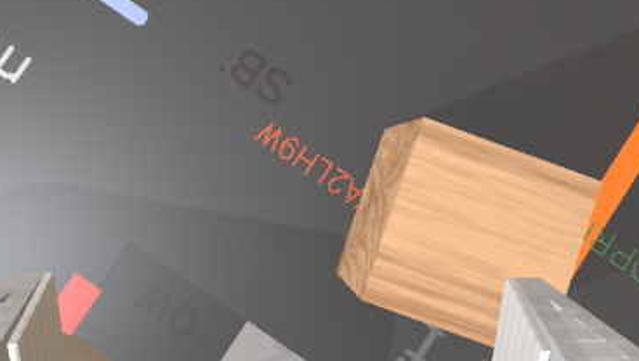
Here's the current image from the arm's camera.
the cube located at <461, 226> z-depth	184 mm.
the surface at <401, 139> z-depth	199 mm.
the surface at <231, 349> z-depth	227 mm.
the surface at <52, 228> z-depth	220 mm.
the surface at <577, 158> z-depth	239 mm.
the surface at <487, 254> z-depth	184 mm.
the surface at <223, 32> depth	225 mm.
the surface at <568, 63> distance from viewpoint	238 mm.
